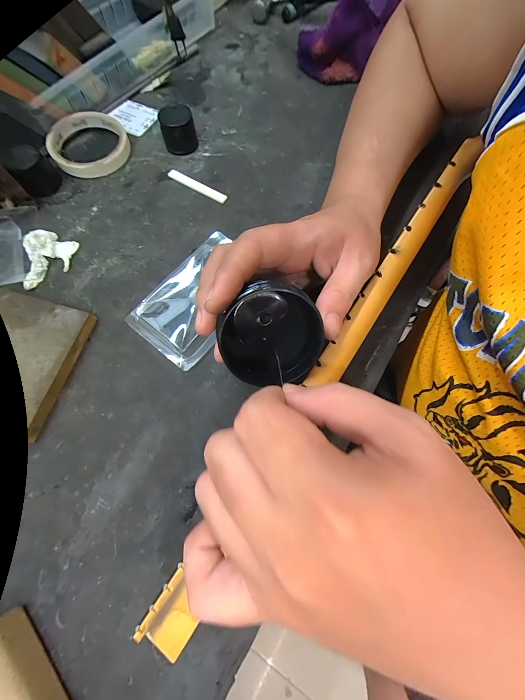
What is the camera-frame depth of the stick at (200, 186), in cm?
30.8
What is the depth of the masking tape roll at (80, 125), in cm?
32.1
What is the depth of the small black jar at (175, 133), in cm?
31.6
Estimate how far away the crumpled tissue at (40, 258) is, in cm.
27.0
